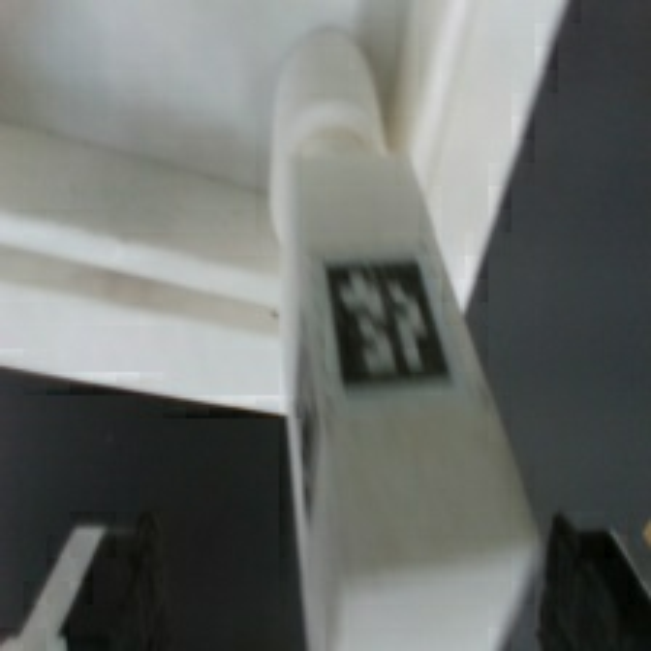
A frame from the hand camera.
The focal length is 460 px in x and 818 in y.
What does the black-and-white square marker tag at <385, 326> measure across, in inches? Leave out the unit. 0.8
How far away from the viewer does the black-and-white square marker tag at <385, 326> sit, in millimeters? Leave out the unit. 86
